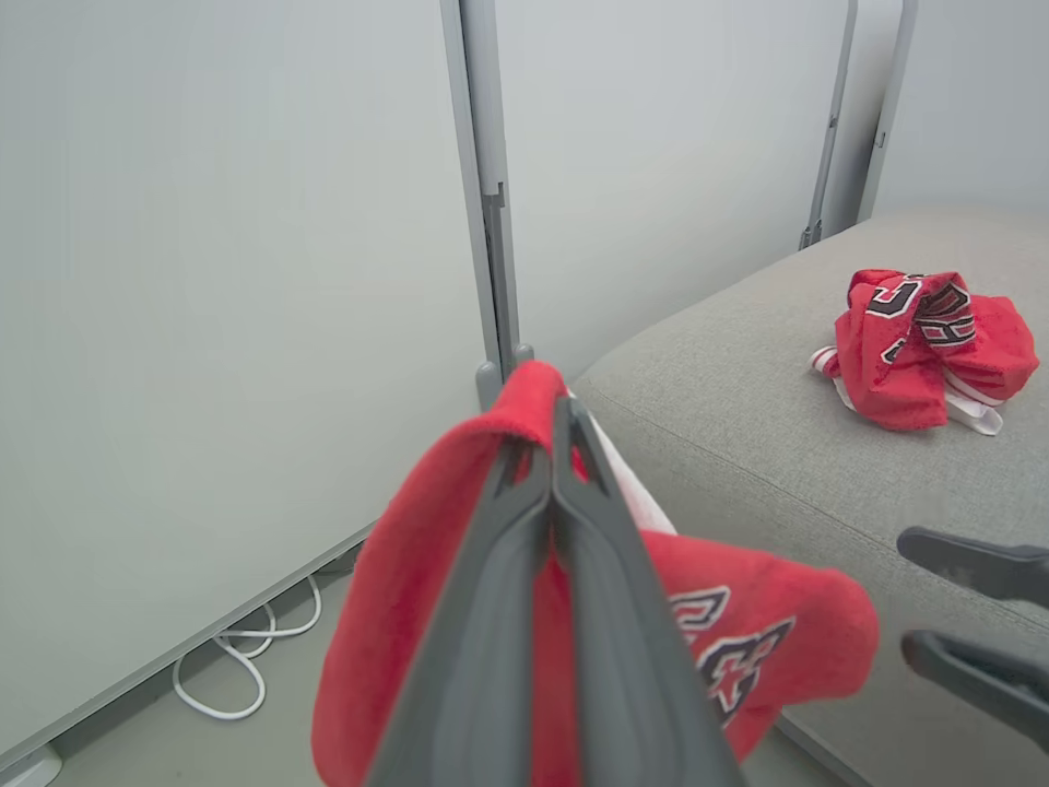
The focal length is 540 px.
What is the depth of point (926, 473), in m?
0.41
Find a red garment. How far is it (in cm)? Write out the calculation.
Pixel: (930, 337)
Endpoints: (845, 313), (1013, 395)
Span in pixels = sqrt((1013 - 845)**2 + (395 - 313)**2) = 187 px
Real span ~ 14.7 cm
Distance = focal length * real span / span in pixels = 540 * 14.7 / 187 = 42.4 cm
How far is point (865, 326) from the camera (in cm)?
43.8
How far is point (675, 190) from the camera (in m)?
1.02
